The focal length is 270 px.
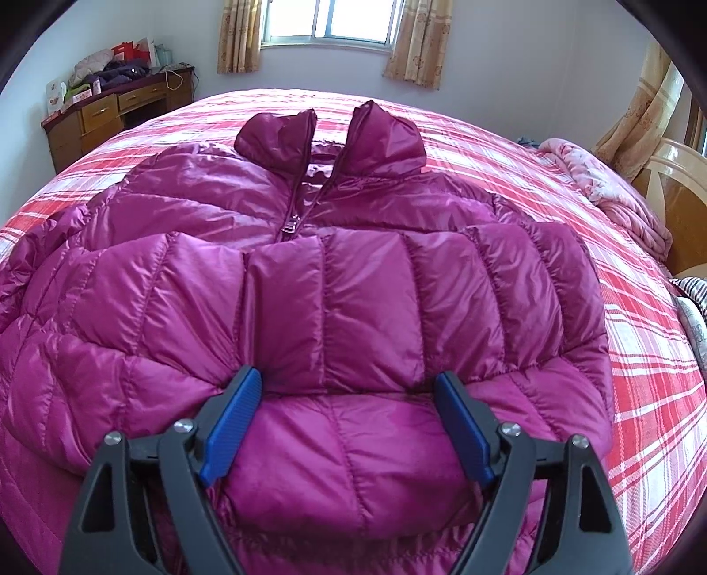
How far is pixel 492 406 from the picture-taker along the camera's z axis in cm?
9.7

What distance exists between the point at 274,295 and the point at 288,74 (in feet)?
6.78

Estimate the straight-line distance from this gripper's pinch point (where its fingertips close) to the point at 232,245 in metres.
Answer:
0.09

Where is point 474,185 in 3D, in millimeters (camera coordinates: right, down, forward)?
(123, -111, 218)

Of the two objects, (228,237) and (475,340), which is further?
(228,237)

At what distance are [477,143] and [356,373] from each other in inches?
26.75

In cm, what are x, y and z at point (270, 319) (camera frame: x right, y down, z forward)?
(-3.2, 0.7, 11.3)

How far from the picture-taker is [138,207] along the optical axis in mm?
139

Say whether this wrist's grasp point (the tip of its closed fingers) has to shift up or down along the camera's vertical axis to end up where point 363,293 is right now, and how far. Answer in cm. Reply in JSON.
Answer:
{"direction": "up", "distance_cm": 4.1}

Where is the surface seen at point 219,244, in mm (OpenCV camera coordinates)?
(-70, -32, 137)

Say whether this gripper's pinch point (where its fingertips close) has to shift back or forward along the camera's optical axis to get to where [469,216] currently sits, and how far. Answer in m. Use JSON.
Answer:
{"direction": "forward", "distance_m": 0.046}

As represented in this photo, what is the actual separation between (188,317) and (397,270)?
0.10 m

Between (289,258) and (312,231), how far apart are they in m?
0.04

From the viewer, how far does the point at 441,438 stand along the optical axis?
0.09 m

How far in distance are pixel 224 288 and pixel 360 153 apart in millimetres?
138

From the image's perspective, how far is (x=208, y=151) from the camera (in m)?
0.19

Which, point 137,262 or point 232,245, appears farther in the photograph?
point 232,245

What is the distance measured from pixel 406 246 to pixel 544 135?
7.121 feet

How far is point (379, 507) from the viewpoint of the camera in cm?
7.0

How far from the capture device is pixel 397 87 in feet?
4.46

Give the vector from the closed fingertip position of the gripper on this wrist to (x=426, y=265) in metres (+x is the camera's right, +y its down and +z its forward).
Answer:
(0.040, -0.055, 0.002)

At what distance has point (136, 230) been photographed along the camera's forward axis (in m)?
0.13

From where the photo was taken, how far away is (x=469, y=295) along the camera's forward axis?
126mm

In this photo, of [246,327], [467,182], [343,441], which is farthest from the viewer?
[467,182]

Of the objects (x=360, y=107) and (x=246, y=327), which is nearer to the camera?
(x=246, y=327)

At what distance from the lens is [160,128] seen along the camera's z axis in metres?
0.40

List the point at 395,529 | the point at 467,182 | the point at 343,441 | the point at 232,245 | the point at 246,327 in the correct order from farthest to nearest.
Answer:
the point at 467,182 > the point at 232,245 > the point at 246,327 > the point at 343,441 > the point at 395,529
